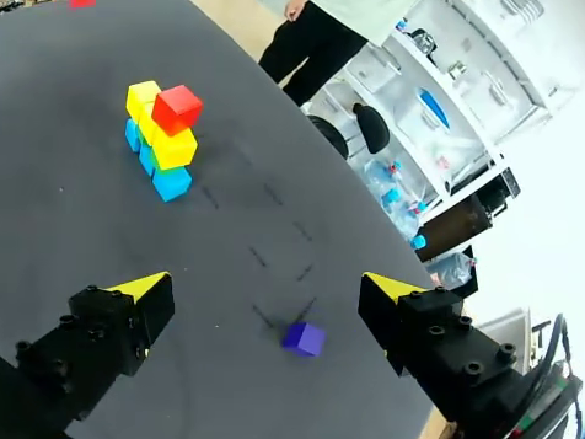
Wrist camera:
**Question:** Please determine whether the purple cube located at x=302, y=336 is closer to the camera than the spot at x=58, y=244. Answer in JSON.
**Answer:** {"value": false}

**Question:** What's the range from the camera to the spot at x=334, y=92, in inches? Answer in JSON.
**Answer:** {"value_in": 59.0}

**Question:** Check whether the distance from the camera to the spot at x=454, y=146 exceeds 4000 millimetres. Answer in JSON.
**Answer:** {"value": false}

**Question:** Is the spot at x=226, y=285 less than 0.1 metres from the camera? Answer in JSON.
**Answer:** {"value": false}

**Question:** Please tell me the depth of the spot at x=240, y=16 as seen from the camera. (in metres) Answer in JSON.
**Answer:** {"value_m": 2.190}

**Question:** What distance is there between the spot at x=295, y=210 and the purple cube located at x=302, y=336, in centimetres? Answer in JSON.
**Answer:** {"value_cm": 17.8}

